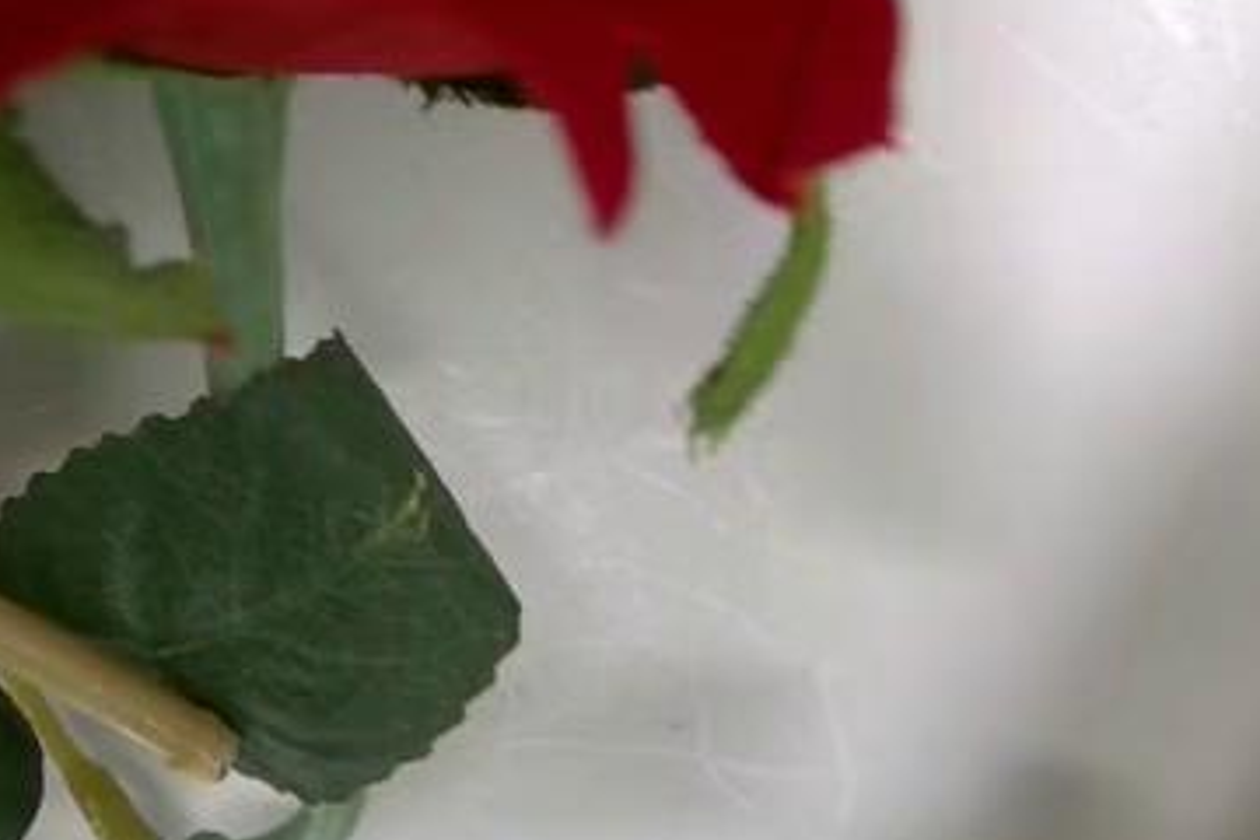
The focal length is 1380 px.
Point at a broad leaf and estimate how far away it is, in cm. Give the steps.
Position in the image: (299, 554)
Endpoints: (141, 431), (372, 777)
Span in pixels = √((372 − 141)² + (777 − 431)²) = 416 px
True span ≈ 2.9 cm
Depth = focal length × true span / span in pixels = 1380 × 2.9 / 416 = 9.6 cm
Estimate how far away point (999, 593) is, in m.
0.116
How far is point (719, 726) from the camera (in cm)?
11.9
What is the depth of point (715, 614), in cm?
11.4
